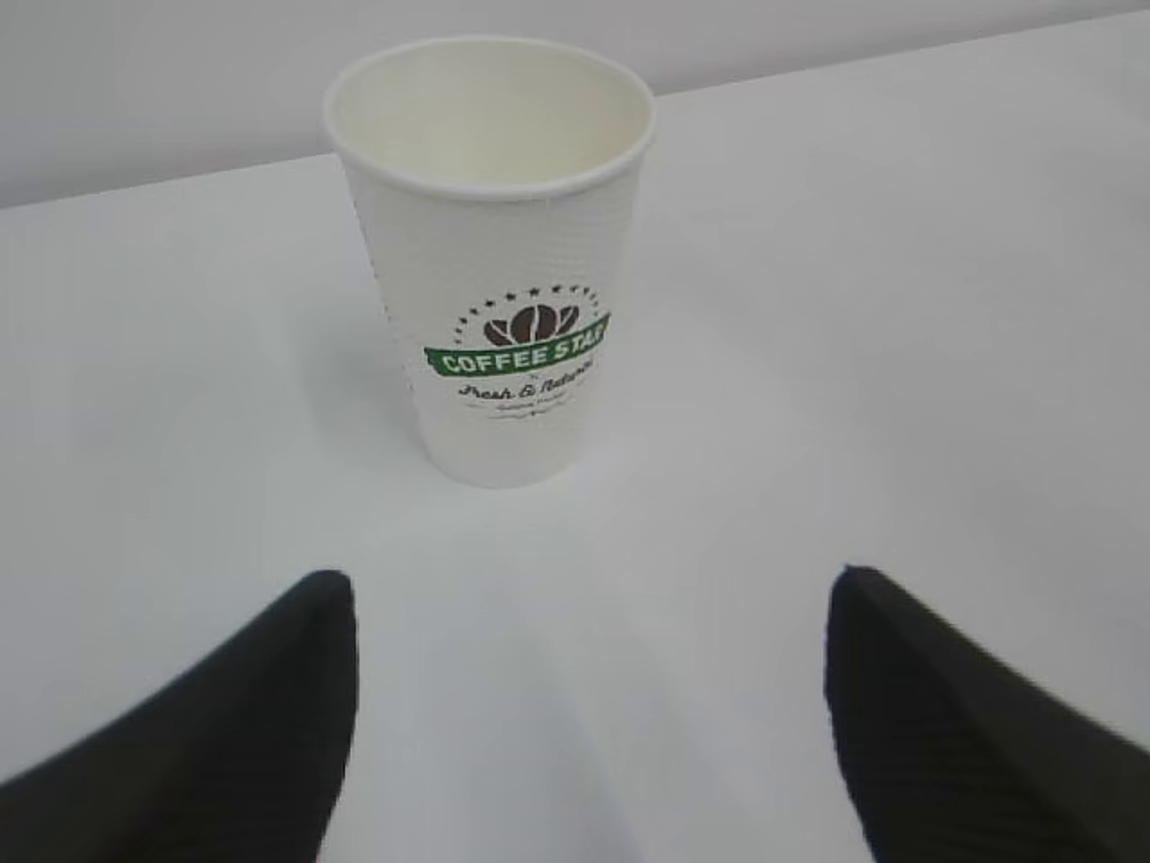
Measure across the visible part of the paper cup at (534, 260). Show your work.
Real span ≈ 11.5 cm
Endpoints: (466, 39), (583, 420)
Span in pixels = √((583 - 466)² + (420 - 39)²) = 399 px
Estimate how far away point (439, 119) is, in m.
0.250
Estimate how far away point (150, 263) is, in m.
0.378
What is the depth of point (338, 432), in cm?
30.9
